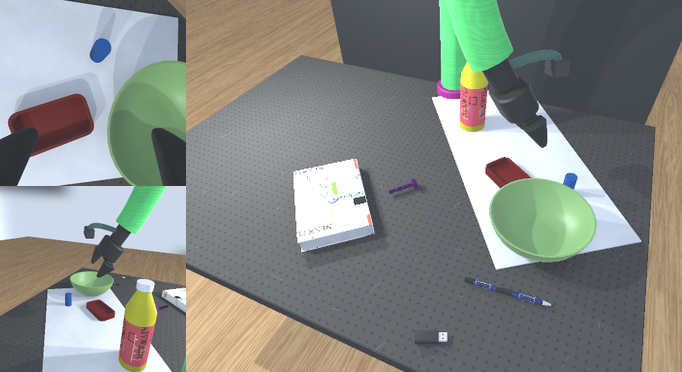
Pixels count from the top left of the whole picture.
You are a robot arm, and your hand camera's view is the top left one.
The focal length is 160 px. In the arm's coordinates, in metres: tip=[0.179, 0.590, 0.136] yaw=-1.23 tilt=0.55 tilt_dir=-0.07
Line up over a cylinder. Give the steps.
Cylinder: pixel (100, 50)
Spot straight below the gripper: (82, 110)
Offset right in the image: about 0.019 m
Offset up in the image: about 0.077 m
Image right, in the arm's axes = (cos(yaw), sin(yaw)) = (cos(-1.23), sin(-1.23)) = (0.334, -0.942)
Image up, in the arm's axes = (-sin(yaw), cos(yaw)) = (0.942, 0.334)
Move = offset right * image right + offset up * image up = 0.019 * (0.334, -0.942) + 0.077 * (0.942, 0.334) = (0.079, 0.008) m
New position = tip + move = (0.179, 0.590) + (0.079, 0.008) = (0.258, 0.598) m
Distance to move = sqrt(0.079^2 + 0.008^2) = 0.079 m
Lined up before the move (within 0.02 m)? 0.079 >= 0.02, so no
